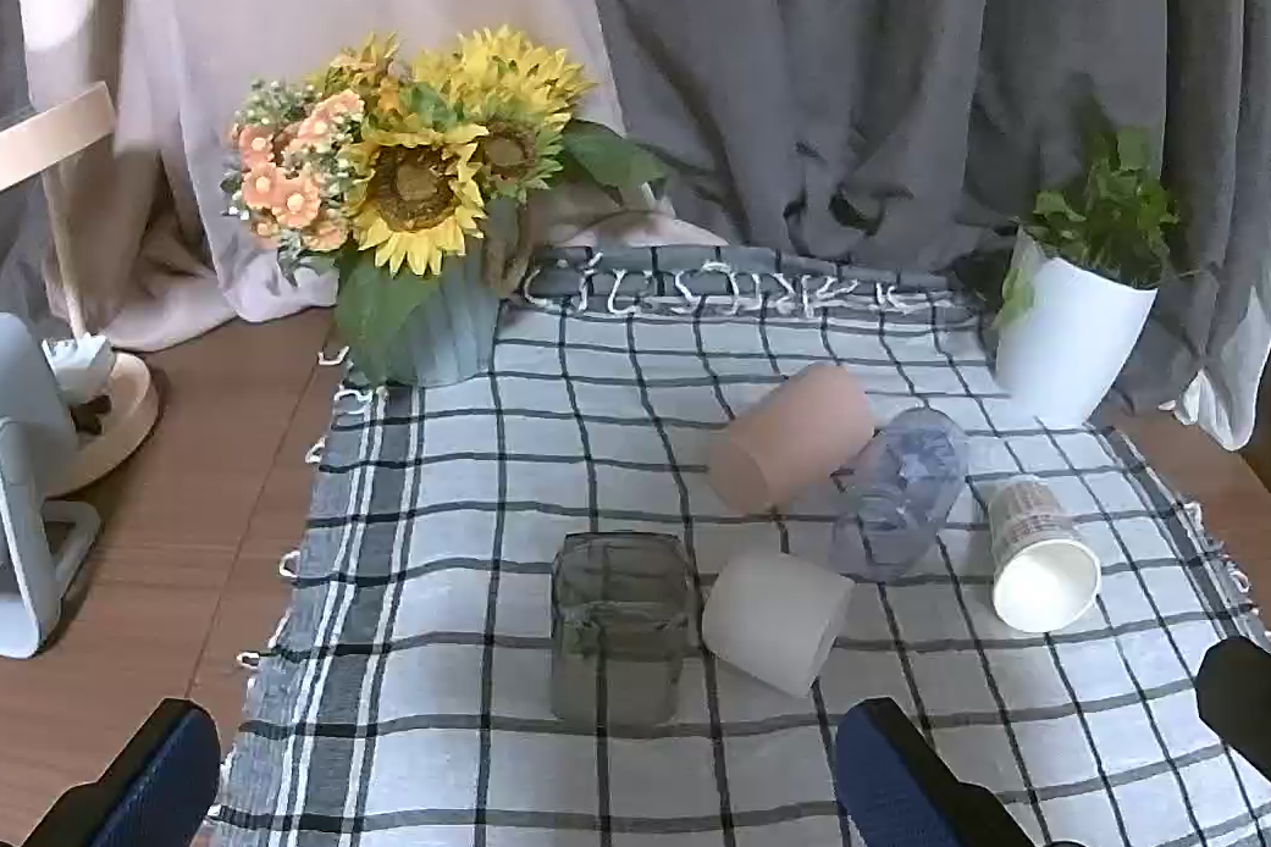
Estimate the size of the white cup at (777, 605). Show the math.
Actual size ≈ 6.4 cm
Edges: (744, 673), (801, 559)
Apparent size = √((801 − 744)² + (673 − 559)²) = 127 px
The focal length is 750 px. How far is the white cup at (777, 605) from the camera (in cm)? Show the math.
Distance = focal length × actual size ÷ apparent size = 750 × 6.4 ÷ 127 = 37.8 cm
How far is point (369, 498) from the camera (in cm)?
49.5
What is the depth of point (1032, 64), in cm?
48.1
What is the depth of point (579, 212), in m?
0.662
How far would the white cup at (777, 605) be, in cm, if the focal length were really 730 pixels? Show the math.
Distance = focal length × actual size ÷ apparent size = 730 × 6.4 ÷ 127 = 36.8 cm
